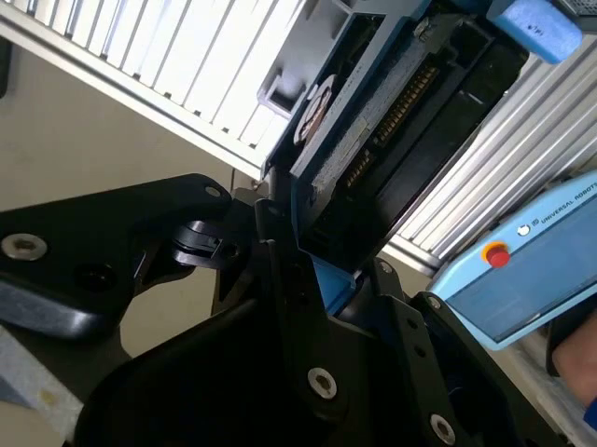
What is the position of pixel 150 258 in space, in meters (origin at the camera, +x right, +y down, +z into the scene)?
(-0.038, 0.010, 0.096)

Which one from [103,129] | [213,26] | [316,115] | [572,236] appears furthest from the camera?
[103,129]

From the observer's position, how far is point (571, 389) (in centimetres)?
75.7

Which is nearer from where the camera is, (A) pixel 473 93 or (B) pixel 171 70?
(A) pixel 473 93

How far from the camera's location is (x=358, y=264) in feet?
0.418

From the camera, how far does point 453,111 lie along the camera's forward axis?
0.106 m

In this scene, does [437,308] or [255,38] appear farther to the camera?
[255,38]

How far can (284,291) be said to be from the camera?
3.32 inches

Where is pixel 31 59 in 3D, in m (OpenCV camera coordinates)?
(-0.863, -0.529, 1.188)

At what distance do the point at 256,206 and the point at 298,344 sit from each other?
5.7cm

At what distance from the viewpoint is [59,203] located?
80mm

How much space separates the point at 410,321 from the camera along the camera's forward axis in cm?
9.8

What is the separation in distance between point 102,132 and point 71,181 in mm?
263

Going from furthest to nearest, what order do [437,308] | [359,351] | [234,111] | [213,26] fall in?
1. [234,111]
2. [213,26]
3. [437,308]
4. [359,351]

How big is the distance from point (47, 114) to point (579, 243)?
5.096ft

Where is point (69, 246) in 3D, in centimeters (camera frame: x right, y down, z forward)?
(-4.4, 0.5, 7.1)

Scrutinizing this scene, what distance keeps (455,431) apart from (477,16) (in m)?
0.103

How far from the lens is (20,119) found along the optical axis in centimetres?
130.4

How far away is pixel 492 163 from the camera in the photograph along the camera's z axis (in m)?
0.497

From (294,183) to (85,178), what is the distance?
4.973 ft

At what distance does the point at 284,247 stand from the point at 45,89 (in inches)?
58.85

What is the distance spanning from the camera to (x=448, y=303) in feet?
1.895

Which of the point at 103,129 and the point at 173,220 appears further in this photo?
the point at 103,129
